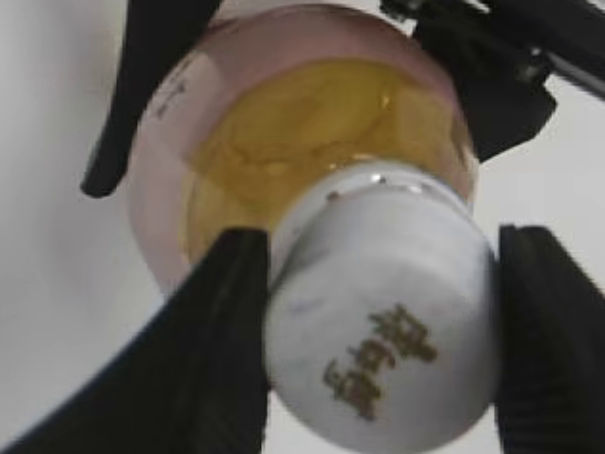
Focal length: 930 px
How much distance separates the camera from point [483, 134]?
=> Roughly 7.5 in from the viewpoint.
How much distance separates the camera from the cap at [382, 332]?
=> Roughly 4.1 in from the viewpoint.
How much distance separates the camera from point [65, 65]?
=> Roughly 12.6 in from the viewpoint.
